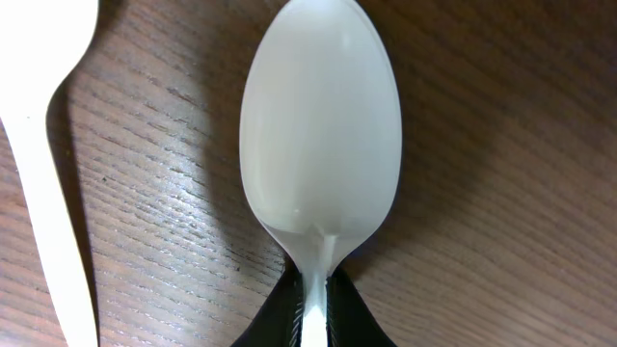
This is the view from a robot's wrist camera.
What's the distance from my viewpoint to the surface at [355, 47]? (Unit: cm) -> Around 6.4 centimetres.
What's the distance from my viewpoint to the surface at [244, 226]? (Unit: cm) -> Around 8.5 centimetres.
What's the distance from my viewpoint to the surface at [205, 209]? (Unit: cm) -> Around 8.3 centimetres.
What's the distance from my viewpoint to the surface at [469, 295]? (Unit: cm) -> Around 9.9 centimetres.
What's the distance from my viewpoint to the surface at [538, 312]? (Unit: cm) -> Around 10.3 centimetres.
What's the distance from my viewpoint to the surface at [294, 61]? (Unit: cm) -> Around 6.5 centimetres.
